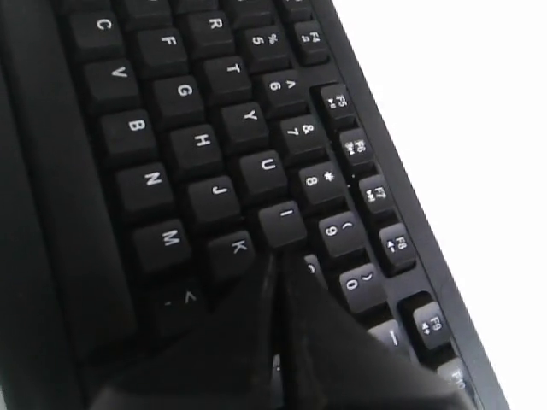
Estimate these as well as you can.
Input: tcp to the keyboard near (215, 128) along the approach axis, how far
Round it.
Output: ~0.04 metres.
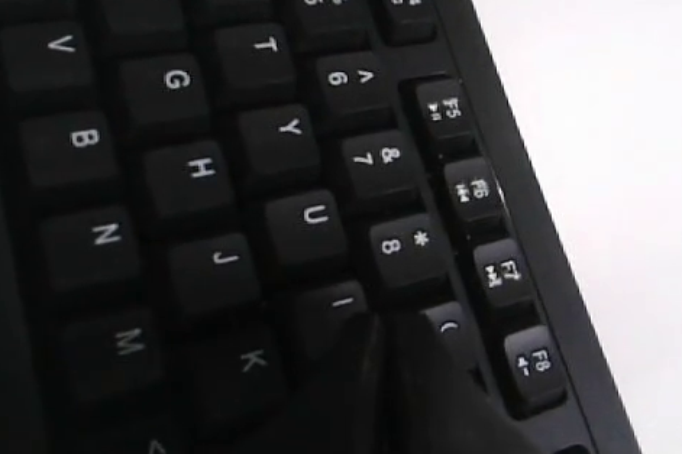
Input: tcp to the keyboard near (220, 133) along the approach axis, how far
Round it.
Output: ~0.04 metres.
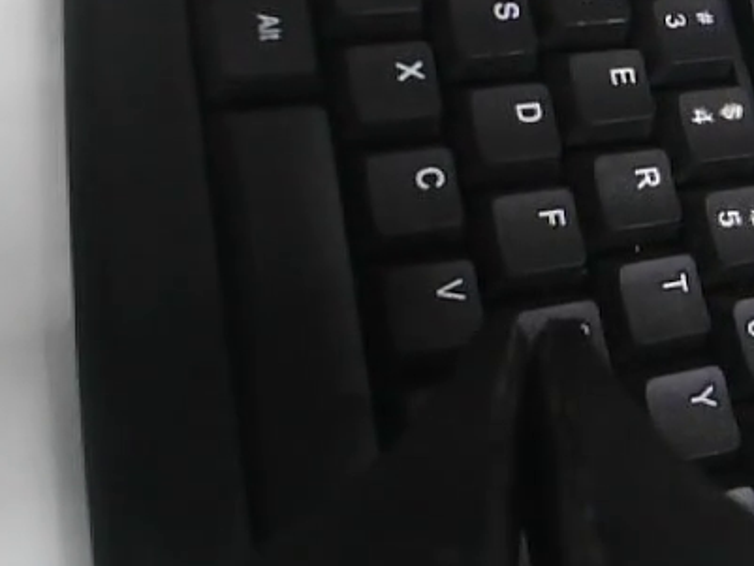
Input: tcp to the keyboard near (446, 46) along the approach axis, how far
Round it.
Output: ~0.06 metres.
